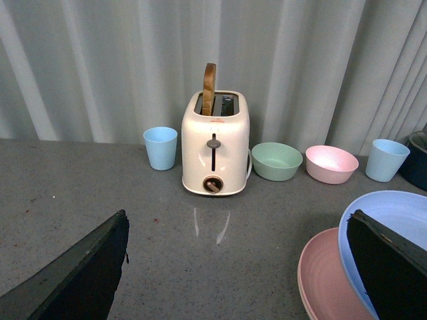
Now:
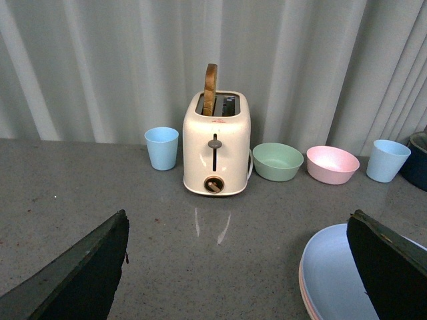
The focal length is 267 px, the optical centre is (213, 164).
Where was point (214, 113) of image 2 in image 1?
[213, 113]
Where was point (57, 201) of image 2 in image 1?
[55, 201]
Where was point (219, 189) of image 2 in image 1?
[218, 188]
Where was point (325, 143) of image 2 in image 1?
[324, 143]
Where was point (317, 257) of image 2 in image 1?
[317, 258]
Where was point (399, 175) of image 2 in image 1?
[398, 174]
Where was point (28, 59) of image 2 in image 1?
[26, 59]
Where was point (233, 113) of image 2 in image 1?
[232, 113]
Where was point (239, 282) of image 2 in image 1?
[238, 282]
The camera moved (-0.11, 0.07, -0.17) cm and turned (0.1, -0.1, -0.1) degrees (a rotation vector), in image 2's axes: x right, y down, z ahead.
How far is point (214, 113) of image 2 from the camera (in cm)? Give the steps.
Same point in image 1: (213, 113)
Lens distortion: small
With the camera's turn undone = (213, 113) rotated by (-0.1, 0.1, 0.1) degrees = (214, 113)
Disparity in x = 214 - 214 = 0 px, too small to triangulate
Depth ~ 53.2 cm
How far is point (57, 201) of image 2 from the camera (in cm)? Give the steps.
Same point in image 1: (55, 201)
Lens distortion: small
With the camera's turn undone = (55, 201) rotated by (-0.1, 0.1, 0.1) degrees = (56, 201)
Disparity in x = 56 - 57 = -1 px, too small to triangulate
Depth ~ 53.6 cm
